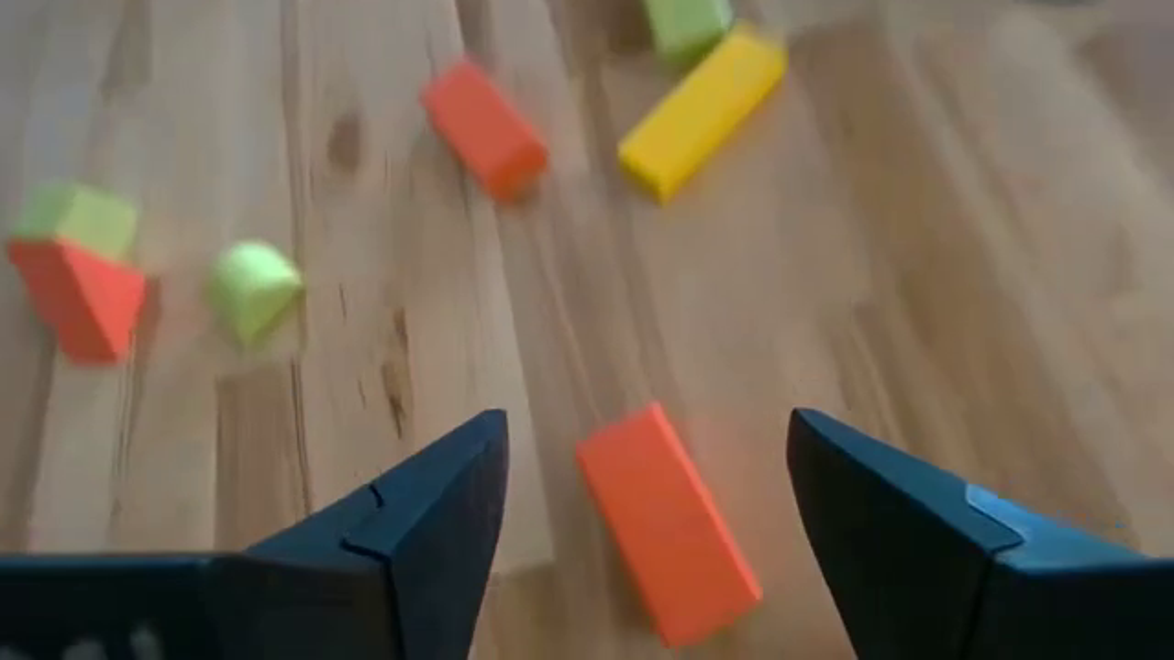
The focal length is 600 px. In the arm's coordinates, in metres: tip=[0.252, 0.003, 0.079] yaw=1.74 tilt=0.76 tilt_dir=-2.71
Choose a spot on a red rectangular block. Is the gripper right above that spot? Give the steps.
Red rectangular block: at (670, 523)
Spot straight below the gripper: (689, 476)
Error right in the picture ≈ -0.006 m
Error up in the picture ≈ -0.012 m
Picture right, in the arm's axes = (cos(yaw), sin(yaw)) = (cos(1.74), sin(1.74)) = (-0.168, 0.986)
Picture up, in the arm's axes = (-sin(yaw), cos(yaw)) = (-0.986, -0.168)
Move = error right × picture right + error up × picture up = -0.006 × (-0.168, 0.986) + (-0.012) × (-0.986, -0.168) = (0.013, -0.004) m
Target = tip + move = (0.252, 0.003) + (0.013, -0.004) = (0.265, -0.001) m
Distance to move = √(0.013² + (-0.004)²) = 0.014 m
Lined up (within 0.02 m)? 0.014 < 0.02, so yes
